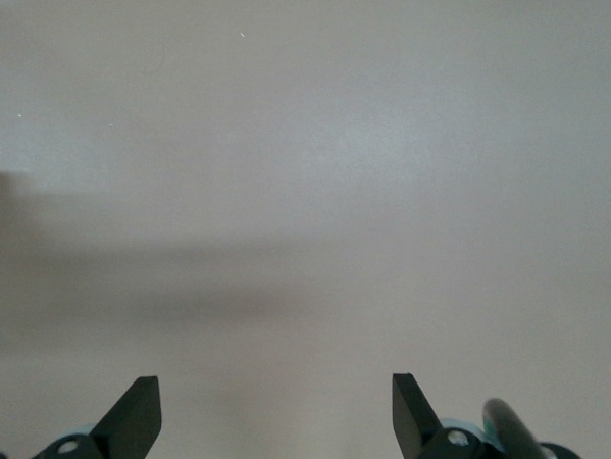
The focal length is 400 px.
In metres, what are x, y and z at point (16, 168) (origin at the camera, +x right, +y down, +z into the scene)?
(-0.460, -0.097, 0.621)

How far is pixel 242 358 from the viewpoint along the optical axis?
0.648m

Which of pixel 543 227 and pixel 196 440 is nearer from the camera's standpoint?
pixel 543 227

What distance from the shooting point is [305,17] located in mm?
591

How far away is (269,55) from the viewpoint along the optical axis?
1.961ft

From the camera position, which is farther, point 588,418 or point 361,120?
point 588,418

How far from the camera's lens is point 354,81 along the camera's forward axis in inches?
23.61

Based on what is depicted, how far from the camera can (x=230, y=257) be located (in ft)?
2.069

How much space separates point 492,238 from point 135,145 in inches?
22.77

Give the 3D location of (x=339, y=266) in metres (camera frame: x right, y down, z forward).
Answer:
(0.053, 0.059, 0.629)

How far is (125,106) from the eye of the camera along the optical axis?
609 mm

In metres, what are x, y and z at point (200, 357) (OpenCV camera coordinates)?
(-0.175, 0.213, 0.648)

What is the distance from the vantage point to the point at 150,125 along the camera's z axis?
2.006ft

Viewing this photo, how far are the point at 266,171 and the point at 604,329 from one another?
599mm

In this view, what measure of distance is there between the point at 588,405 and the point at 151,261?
2.480 feet

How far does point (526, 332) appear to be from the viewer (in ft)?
2.082

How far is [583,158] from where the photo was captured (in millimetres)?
605

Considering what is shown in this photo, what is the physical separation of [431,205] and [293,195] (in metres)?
0.217

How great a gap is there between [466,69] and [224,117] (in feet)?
1.222

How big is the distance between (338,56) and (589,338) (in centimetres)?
60.0
